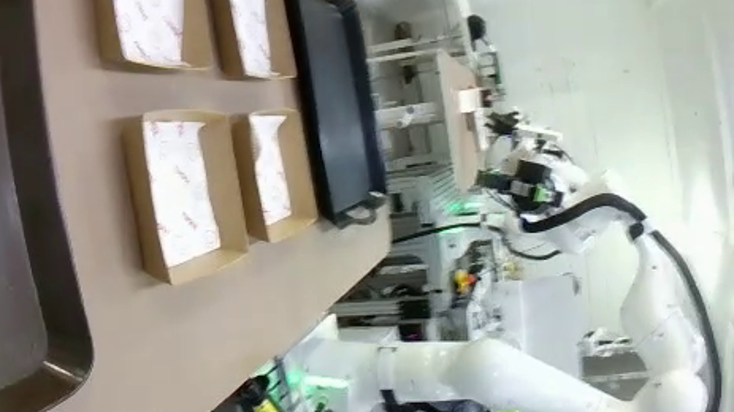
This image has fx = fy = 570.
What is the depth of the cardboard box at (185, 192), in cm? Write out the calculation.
Real span ≈ 15.5 cm
Edge pixels: (173, 109), (198, 275)
Span in the image = √((198 - 173)² + (275 - 109)²) = 168 px
Distance = focal length · real span / span in the image = 570 · 15.5 / 168 = 52.6 cm
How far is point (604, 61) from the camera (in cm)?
399.5
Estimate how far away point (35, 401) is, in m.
0.32
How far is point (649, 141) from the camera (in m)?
4.00
